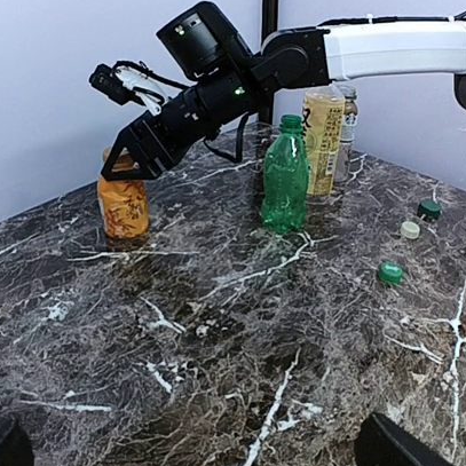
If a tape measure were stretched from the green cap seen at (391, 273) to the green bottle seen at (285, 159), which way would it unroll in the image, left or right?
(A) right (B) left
B
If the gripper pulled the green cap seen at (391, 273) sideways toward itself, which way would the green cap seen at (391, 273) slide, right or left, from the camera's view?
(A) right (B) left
B
